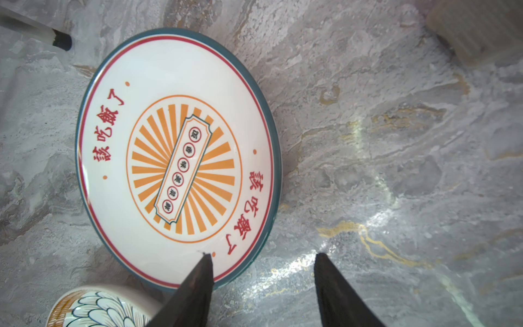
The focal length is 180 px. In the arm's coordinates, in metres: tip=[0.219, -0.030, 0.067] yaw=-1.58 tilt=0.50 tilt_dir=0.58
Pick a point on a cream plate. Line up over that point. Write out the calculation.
Cream plate: at (178, 157)
Going straight down, the gripper lands at: (281, 221)
Offset right in the image ≈ -0.092 m
Offset up in the image ≈ 0.048 m
Image right, in the arm's axes = (cos(yaw), sin(yaw)) = (cos(-1.58), sin(-1.58)) = (-0.009, -1.000)
Image up, in the arm's axes = (-sin(yaw), cos(yaw)) = (1.000, -0.009)
Move = offset right * image right + offset up * image up = -0.092 * (-0.009, -1.000) + 0.048 * (1.000, -0.009) = (0.049, 0.092) m
Goal = tip + move = (0.219, -0.030) + (0.049, 0.092) = (0.268, 0.062) m
Length of the move = sqrt(0.049^2 + 0.092^2) = 0.104 m
Already lined up (within 0.02 m)? 0.104 >= 0.02, so no
